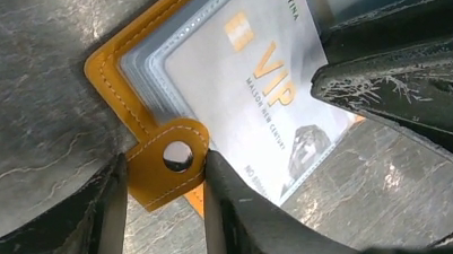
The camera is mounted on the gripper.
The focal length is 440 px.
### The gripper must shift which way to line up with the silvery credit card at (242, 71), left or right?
right

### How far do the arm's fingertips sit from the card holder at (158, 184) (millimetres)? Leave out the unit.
10

